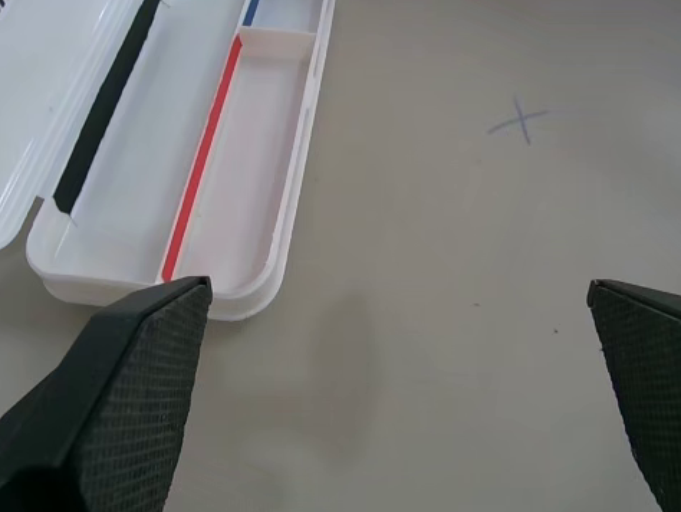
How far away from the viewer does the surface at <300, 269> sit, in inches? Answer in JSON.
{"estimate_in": 7.7}

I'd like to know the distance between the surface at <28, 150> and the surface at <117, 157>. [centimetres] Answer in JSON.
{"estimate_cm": 2.9}

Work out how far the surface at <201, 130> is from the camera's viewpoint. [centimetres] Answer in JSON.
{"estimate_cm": 22.4}

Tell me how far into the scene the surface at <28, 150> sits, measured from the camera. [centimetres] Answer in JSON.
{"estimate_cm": 20.2}

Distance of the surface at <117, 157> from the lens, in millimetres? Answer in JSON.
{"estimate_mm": 217}

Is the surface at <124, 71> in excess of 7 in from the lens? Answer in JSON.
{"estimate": true}

